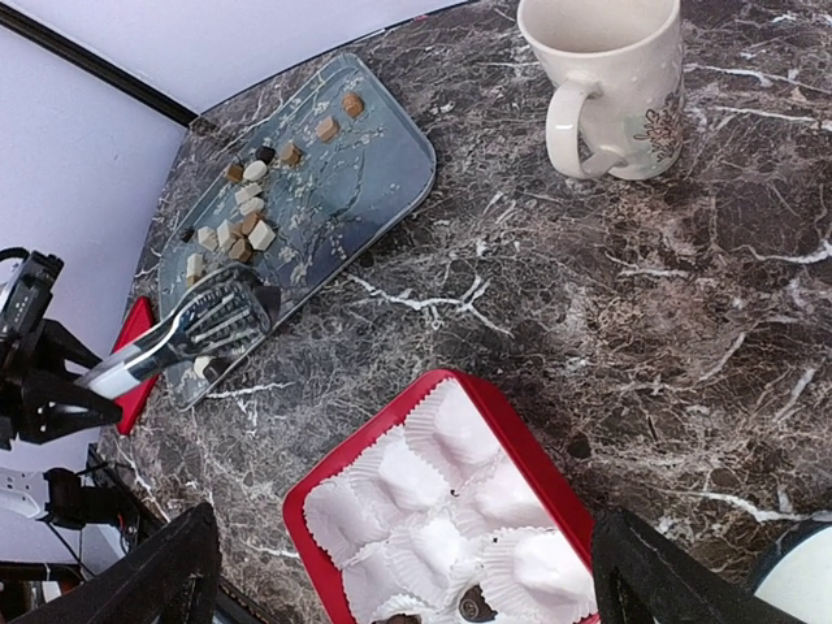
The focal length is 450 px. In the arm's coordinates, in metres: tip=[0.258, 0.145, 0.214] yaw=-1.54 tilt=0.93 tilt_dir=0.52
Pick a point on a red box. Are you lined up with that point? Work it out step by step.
Red box: at (527, 454)
Going straight down, the gripper lands at: (577, 482)
Offset right in the picture: about -0.022 m
Offset up in the picture: about 0.021 m
Picture right, in the arm's axes = (cos(yaw), sin(yaw)) = (cos(-1.54), sin(-1.54)) = (0.031, -1.000)
Picture up, in the arm's axes = (-sin(yaw), cos(yaw)) = (1.000, 0.031)
Move = offset right * picture right + offset up * picture up = -0.022 * (0.031, -1.000) + 0.021 * (1.000, 0.031) = (0.020, 0.023) m
Target = tip + move = (0.258, 0.145) + (0.020, 0.023) = (0.278, 0.168) m
Distance to move = sqrt(0.020^2 + 0.023^2) = 0.030 m
Lined up (within 0.02 m)? 0.030 >= 0.02, so no
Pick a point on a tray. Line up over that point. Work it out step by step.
Tray: at (356, 182)
Going straight down, the gripper lands at: (577, 482)
Offset right in the picture: about -0.182 m
Offset up in the picture: about 0.289 m
Picture right, in the arm's axes = (cos(yaw), sin(yaw)) = (cos(-1.54), sin(-1.54)) = (0.031, -1.000)
Picture up, in the arm's axes = (-sin(yaw), cos(yaw)) = (1.000, 0.031)
Move = offset right * picture right + offset up * picture up = -0.182 * (0.031, -1.000) + 0.289 * (1.000, 0.031) = (0.283, 0.191) m
Target = tip + move = (0.258, 0.145) + (0.283, 0.191) = (0.541, 0.336) m
Distance to move = sqrt(0.283^2 + 0.191^2) = 0.341 m
Lined up to begin with (within 0.02 m)? 0.341 >= 0.02, so no
